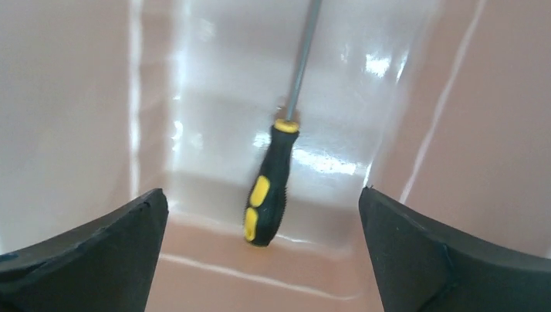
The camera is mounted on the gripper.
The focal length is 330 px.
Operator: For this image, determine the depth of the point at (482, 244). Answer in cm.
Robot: about 8.6 centimeters
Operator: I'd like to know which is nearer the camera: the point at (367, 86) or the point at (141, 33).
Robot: the point at (141, 33)
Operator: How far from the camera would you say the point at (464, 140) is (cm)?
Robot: about 17.4 centimeters
